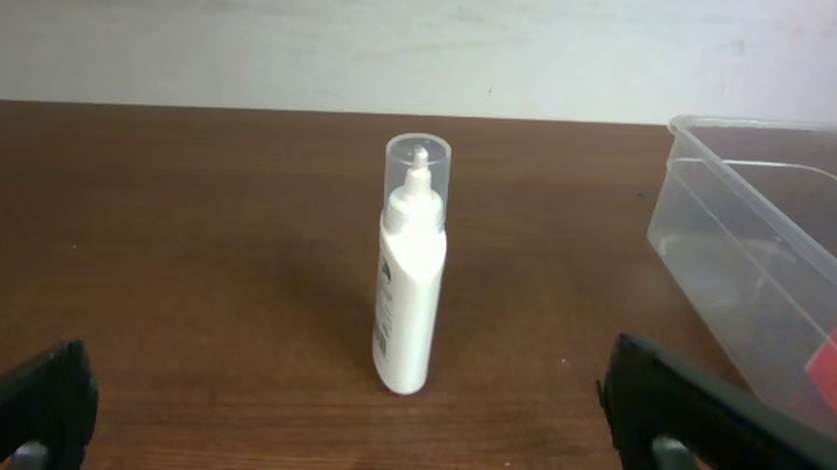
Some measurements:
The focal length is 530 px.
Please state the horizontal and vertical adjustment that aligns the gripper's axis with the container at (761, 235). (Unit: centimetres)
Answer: right by 22.5 cm, down by 8.3 cm
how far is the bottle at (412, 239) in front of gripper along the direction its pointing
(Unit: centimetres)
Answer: 13.7 cm
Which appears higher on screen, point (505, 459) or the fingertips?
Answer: the fingertips
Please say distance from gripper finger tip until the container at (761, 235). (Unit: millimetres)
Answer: 298 mm
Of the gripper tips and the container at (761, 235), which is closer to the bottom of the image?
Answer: the gripper tips
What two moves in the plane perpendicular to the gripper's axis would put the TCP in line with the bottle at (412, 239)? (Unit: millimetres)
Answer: right by 27 mm, down by 61 mm
